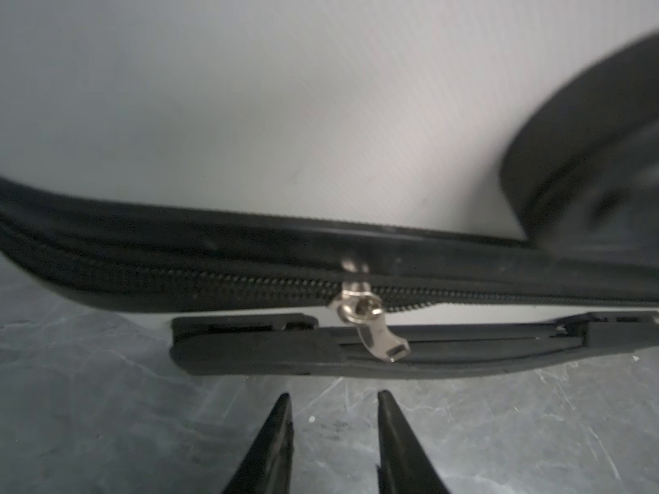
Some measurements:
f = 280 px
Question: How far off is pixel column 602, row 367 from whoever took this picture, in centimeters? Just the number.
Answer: 20

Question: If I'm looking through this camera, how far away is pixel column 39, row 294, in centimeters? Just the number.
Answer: 16

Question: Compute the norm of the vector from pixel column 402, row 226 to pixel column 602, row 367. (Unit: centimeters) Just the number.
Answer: 25

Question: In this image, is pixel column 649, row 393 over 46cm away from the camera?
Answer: nope

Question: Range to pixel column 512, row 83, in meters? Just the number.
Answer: 0.04

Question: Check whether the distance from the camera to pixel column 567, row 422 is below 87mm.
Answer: nope

